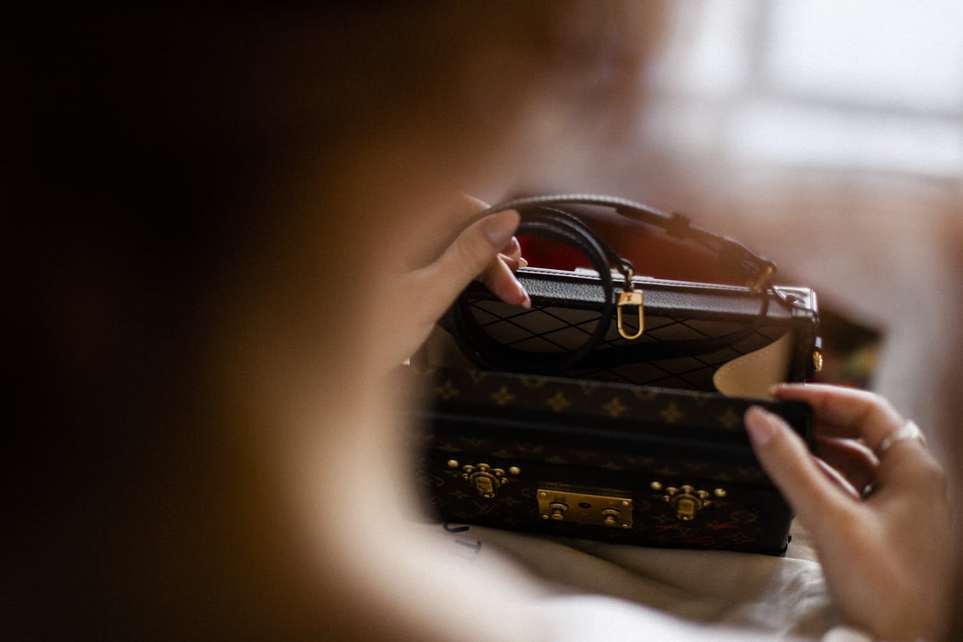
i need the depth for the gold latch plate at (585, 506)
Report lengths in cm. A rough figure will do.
33
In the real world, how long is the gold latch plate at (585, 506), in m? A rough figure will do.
0.04
